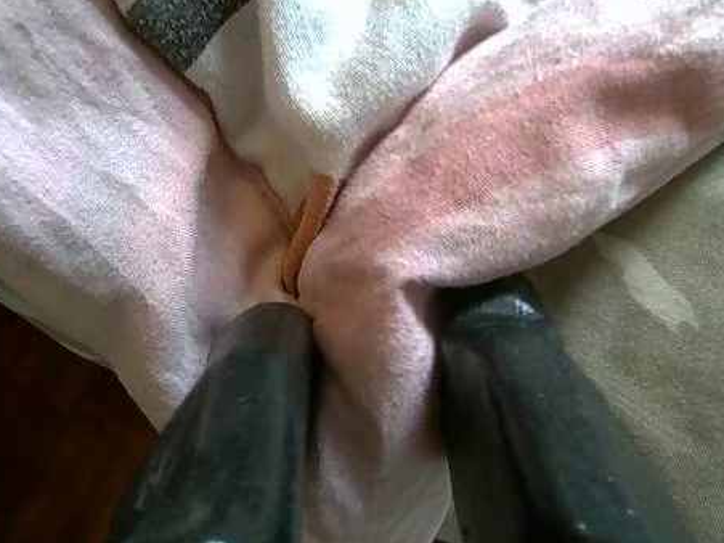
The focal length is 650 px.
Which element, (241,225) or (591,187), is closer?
(591,187)

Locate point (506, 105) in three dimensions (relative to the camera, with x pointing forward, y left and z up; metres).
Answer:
(0.081, -0.018, 0.021)

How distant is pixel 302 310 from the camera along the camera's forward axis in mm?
90

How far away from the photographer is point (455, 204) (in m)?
0.080

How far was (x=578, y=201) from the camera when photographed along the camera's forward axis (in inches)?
3.17

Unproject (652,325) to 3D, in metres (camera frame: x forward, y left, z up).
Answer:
(0.091, -0.041, -0.008)

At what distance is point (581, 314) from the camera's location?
0.088 meters

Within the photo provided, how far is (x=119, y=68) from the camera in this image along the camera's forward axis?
3.96 inches

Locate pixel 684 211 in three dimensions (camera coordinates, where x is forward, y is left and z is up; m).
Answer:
(0.092, -0.046, 0.009)

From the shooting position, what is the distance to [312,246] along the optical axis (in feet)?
0.307

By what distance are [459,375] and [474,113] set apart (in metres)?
0.033

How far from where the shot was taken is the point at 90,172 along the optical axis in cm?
9.8

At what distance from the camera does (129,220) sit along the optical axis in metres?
0.099

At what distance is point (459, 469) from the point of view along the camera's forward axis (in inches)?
2.96

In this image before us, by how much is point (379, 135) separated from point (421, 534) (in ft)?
0.205

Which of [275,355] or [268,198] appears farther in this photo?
[268,198]

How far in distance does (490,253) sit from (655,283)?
0.091 ft

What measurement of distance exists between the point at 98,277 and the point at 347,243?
0.040 metres

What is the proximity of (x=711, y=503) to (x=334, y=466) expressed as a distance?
0.055 m

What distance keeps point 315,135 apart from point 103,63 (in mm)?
38
